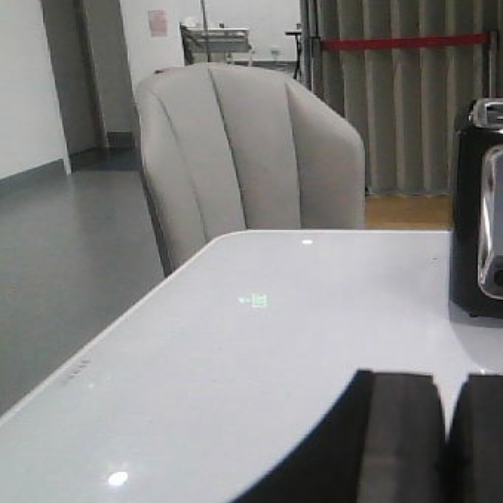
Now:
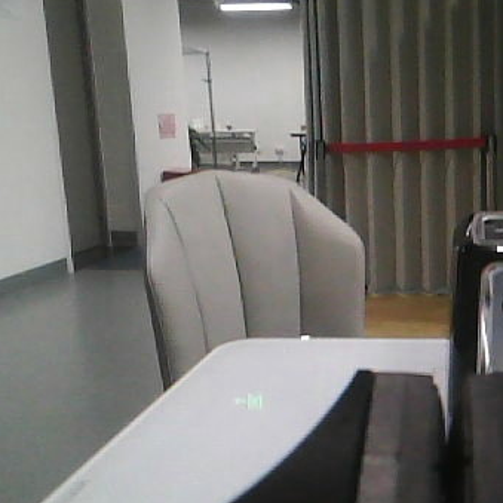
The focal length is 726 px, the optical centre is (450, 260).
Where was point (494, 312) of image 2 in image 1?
[497, 196]
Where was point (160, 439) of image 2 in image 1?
[163, 323]
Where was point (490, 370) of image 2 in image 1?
[492, 257]
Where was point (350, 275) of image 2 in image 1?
[350, 172]
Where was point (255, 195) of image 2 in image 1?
[250, 88]
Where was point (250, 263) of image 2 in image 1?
[247, 159]
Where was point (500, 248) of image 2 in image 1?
out of view
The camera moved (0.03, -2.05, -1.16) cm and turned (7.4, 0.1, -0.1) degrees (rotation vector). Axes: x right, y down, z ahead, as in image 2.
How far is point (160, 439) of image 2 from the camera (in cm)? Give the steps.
Same point in image 1: (163, 323)
Lens distortion: small
With the camera's turn undone = (163, 323) rotated by (-7.4, -0.1, 0.1) degrees = (156, 419)
Disparity in y = 419 - 439 = -20 px
Pixels from centre = 419 - 260 = 159 px
Depth = (focal length × move down - pixels from centre × move ahead) / disparity = (726 × (-2.05) - 159 × (-1.16)) / (-20) = (-1488.3 - (-184.44)) / (-20) = -1303.86 / (-20) = 65.2 cm
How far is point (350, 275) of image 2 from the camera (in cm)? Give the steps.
Same point in image 1: (350, 172)
Lens distortion: small
With the camera's turn undone = (350, 172) rotated by (-7.4, -0.1, 0.1) degrees = (350, 266)
Disparity in y = 266 - 275 = -9 px, too small to triangulate
Depth ≈ 161.2 cm
